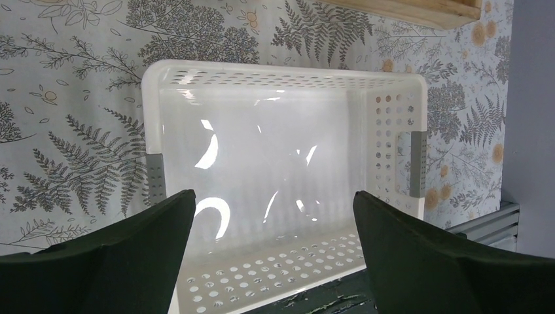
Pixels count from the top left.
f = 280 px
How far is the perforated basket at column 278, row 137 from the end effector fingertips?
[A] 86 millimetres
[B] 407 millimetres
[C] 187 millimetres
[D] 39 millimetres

[C] 187 millimetres

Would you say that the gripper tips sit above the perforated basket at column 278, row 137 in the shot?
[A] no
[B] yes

[A] no

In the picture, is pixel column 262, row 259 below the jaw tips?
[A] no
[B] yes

[B] yes

